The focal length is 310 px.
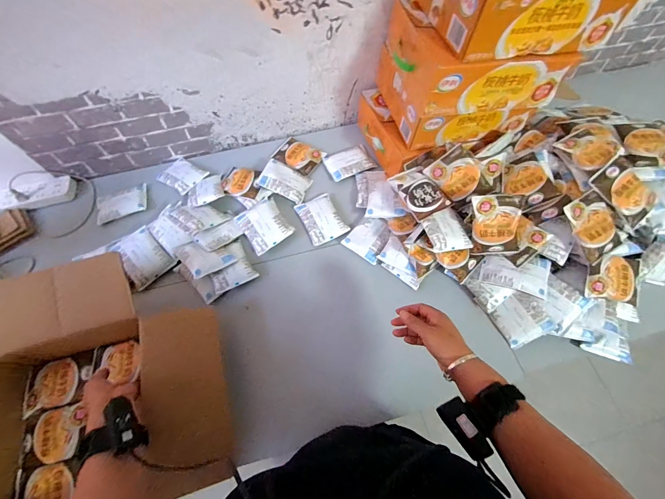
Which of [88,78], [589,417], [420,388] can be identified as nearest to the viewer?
[420,388]

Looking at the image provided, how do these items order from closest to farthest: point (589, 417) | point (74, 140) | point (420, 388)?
point (420, 388) < point (74, 140) < point (589, 417)

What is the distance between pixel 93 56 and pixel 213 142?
1.002 ft

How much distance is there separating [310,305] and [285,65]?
593 millimetres

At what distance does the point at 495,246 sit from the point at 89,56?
95.1cm

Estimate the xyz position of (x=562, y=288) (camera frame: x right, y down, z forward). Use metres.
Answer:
(0.481, 0.081, 0.645)

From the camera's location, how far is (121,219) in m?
0.822

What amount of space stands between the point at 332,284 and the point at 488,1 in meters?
0.597

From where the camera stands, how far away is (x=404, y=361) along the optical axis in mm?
651

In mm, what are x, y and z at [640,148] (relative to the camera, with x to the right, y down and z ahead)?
(676, -223, 679)

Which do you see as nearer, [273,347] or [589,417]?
[273,347]

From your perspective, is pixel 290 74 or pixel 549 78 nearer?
pixel 549 78

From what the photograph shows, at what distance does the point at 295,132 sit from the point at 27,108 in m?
0.627

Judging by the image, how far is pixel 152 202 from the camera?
83.9cm

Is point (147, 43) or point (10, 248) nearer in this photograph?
point (147, 43)

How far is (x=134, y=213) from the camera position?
82.5 cm

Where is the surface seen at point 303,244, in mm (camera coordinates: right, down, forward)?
(-72, -13, 765)

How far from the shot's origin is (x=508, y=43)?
1.817 feet

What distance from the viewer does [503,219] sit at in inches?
25.03

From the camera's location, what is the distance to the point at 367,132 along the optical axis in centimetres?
87.5

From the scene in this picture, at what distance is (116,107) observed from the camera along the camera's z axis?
74.2 centimetres

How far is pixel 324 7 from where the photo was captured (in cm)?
67.0

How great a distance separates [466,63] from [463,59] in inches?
0.47
